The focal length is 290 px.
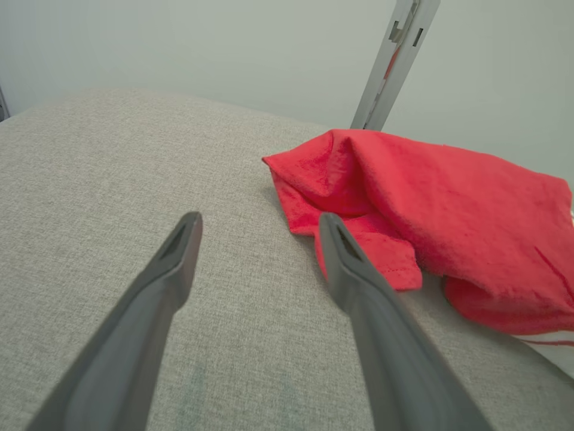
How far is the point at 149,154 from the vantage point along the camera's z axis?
27.4 cm

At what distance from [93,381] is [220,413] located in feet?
0.376

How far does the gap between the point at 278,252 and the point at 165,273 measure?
146mm

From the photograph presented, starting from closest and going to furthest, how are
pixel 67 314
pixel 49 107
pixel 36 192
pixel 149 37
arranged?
pixel 67 314
pixel 36 192
pixel 49 107
pixel 149 37

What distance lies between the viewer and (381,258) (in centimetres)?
19.7

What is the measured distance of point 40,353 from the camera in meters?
0.138

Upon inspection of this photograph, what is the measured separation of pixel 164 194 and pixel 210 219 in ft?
0.160

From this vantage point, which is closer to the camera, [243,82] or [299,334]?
[299,334]

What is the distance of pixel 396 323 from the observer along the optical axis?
67 mm

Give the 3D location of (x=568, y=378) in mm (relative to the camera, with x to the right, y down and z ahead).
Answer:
(184, 106, 202)

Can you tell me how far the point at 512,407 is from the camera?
7.10 inches

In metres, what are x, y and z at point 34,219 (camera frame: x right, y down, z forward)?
(-0.185, 0.004, 0.190)

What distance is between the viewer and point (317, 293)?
20.3cm

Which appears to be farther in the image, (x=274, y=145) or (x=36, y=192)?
(x=274, y=145)

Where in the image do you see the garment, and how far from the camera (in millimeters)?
[437,209], 205 millimeters

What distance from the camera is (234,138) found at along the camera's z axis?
0.332 metres

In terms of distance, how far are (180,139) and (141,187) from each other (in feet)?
0.302

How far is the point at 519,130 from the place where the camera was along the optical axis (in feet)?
2.380
